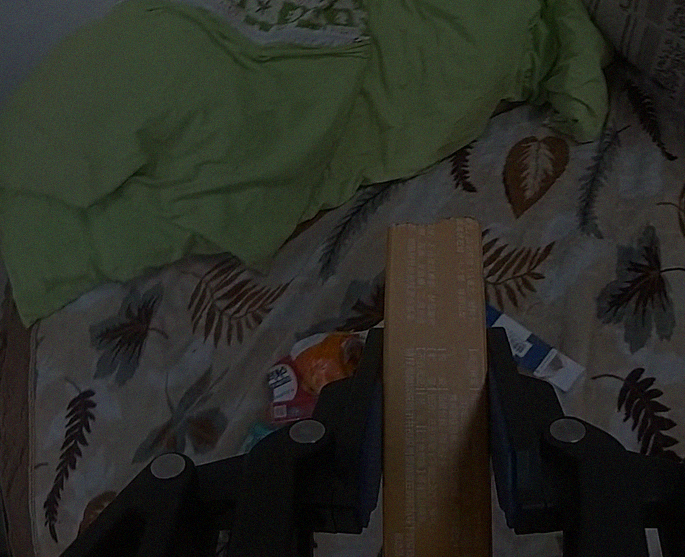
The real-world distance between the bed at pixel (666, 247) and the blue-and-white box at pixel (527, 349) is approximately twenty-six centimetres.
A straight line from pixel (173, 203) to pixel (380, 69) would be thirty-five centimetres long.
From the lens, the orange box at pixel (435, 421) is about ten centimetres away.
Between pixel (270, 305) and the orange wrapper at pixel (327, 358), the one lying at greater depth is pixel (270, 305).
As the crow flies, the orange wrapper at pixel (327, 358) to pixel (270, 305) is seventeen centimetres.
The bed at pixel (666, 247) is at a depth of fifty centimetres.
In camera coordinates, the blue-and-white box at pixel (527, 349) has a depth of forty-six centimetres.
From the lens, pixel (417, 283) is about eleven centimetres away.
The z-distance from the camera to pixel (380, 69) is sixty-three centimetres.
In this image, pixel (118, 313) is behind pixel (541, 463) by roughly fifty-seven centimetres.
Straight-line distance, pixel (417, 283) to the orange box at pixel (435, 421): three centimetres.
